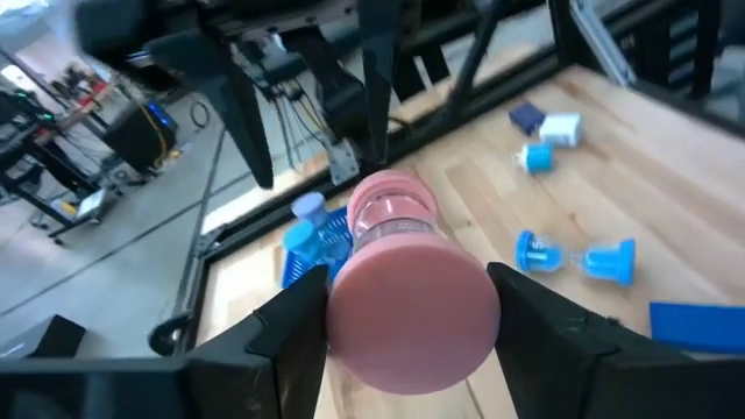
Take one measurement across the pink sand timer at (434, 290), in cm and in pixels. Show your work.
Real span ~ 3.9 cm
Edges: (341, 270), (499, 304)
Apparent span = sqrt((499 - 341)**2 + (304 - 270)**2) = 162 px
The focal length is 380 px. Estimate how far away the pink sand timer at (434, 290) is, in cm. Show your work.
Depth = focal length * real span / apparent span = 380 * 3.9 / 162 = 9.1 cm
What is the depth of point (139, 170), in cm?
384.6
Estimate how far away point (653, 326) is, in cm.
30.2
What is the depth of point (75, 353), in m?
2.330
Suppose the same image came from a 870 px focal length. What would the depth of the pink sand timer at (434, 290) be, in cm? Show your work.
Depth = focal length * real span / apparent span = 870 * 3.9 / 162 = 20.9 cm
